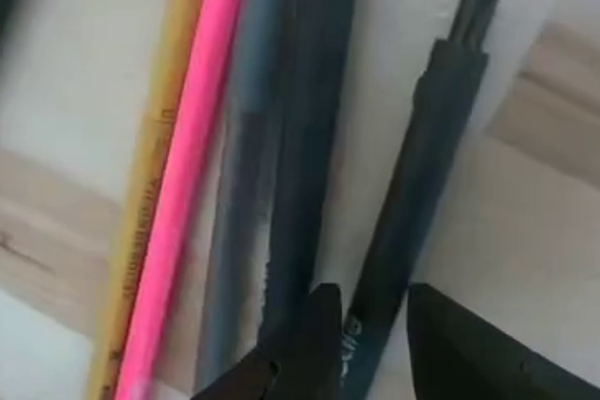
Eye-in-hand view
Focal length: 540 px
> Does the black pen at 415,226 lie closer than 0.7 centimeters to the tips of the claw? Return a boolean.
False
